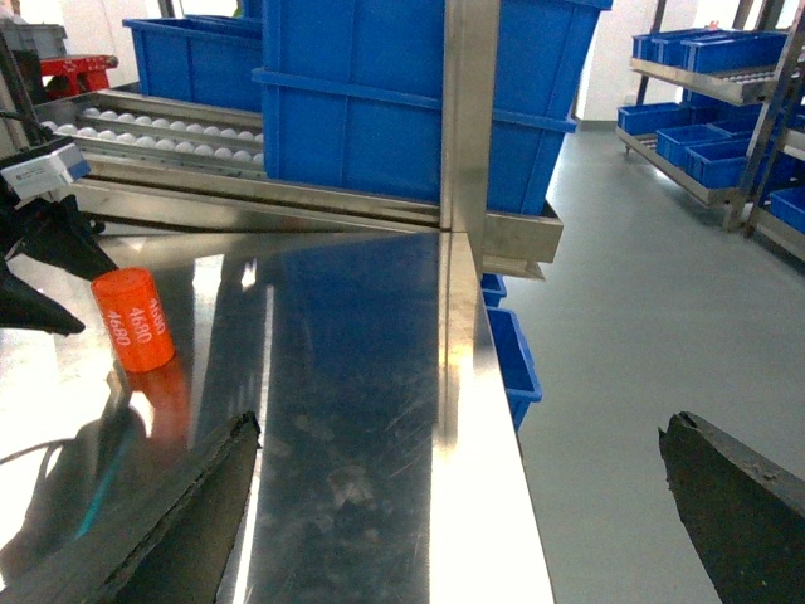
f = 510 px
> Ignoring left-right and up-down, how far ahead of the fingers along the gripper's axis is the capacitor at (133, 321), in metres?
0.279 m
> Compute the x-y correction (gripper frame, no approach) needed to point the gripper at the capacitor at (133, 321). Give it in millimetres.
246 mm to the left, 147 mm down
